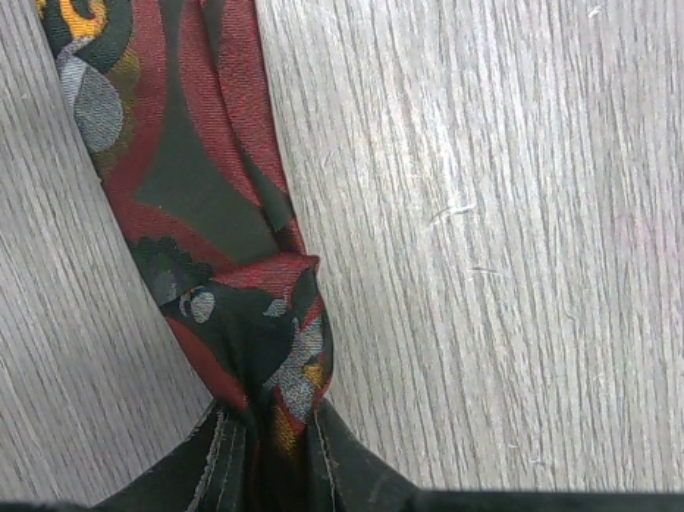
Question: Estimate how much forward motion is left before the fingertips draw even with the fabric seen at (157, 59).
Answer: 39 mm.

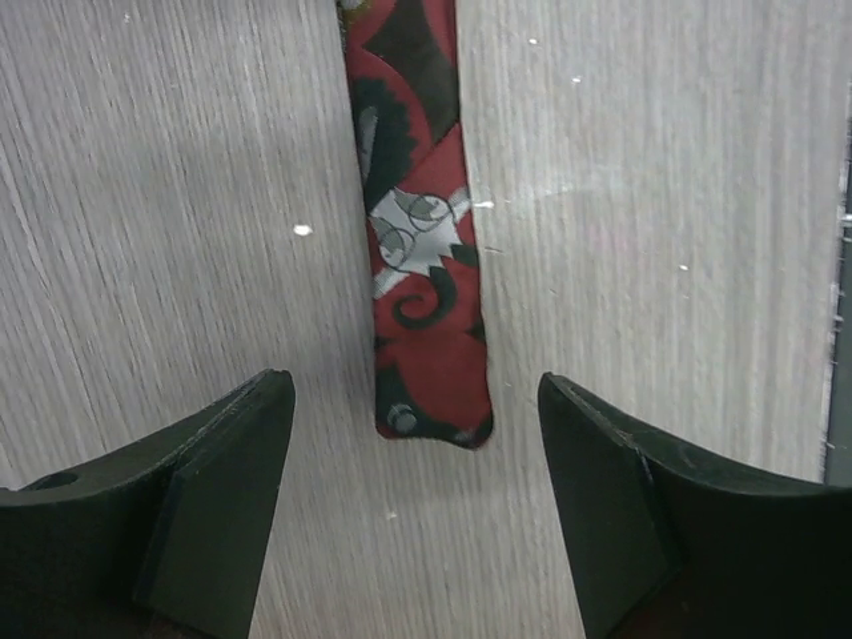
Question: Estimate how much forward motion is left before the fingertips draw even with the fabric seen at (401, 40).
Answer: 81 mm.

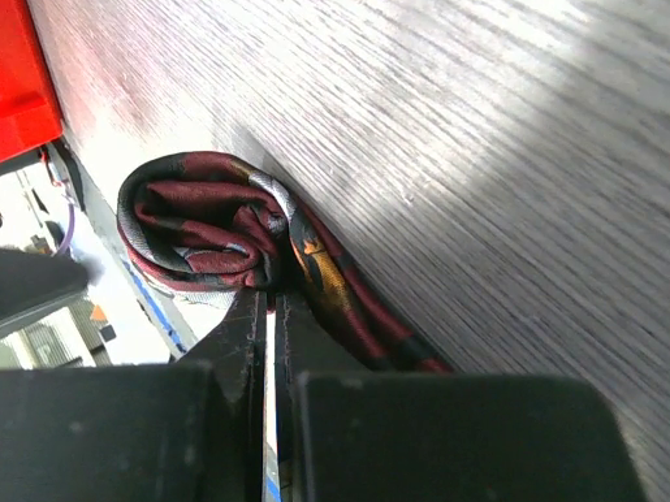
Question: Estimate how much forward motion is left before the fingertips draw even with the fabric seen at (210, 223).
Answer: 14 mm.

